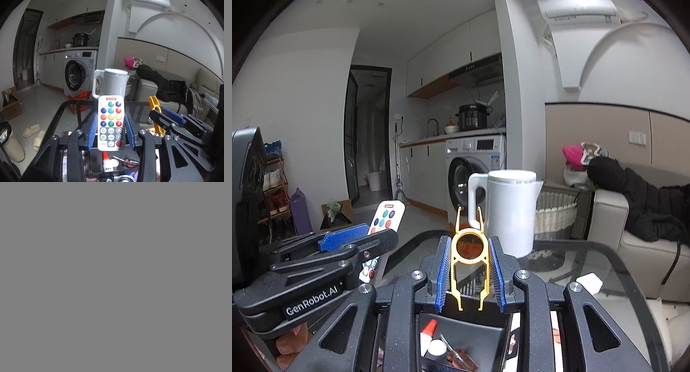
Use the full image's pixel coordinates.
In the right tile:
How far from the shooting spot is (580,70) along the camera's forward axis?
990mm

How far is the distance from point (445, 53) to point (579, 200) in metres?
2.10

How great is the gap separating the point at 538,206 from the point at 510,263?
1.17 metres

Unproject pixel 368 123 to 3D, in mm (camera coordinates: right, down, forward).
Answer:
(-1785, -1321, 2539)

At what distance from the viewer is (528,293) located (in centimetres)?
6.6

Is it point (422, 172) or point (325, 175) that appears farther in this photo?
point (422, 172)

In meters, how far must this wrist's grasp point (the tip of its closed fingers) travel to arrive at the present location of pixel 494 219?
0.33

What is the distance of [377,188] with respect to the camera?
10.440 feet

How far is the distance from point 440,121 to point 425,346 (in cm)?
256.7

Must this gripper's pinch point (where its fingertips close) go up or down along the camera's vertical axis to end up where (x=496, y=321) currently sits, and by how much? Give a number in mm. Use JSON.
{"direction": "down", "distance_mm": 155}

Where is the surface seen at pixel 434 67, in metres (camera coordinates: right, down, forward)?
(-0.426, -1.647, 1.718)

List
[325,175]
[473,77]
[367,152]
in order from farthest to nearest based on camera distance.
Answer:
1. [367,152]
2. [473,77]
3. [325,175]

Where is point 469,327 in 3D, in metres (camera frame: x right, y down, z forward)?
(0.002, 0.212, 0.230)

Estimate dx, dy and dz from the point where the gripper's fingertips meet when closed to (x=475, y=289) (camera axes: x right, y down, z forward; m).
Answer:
(0.012, 0.157, 0.209)

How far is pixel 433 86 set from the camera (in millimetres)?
1969

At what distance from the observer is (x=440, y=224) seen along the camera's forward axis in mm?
1744

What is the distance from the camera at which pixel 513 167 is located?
1179mm

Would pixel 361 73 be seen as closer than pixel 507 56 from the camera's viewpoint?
No

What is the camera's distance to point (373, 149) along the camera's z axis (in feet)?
9.19

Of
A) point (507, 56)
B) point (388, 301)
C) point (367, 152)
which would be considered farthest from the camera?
point (367, 152)

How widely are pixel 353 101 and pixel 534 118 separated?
273.0 centimetres

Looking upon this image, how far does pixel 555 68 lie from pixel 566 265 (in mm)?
1713

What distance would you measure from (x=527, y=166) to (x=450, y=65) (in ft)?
4.77

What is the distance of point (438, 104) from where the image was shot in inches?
90.69

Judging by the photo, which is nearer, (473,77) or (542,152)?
(542,152)

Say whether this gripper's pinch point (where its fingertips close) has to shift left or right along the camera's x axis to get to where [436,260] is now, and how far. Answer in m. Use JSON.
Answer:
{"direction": "left", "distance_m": 0.020}

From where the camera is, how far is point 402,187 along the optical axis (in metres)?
2.43
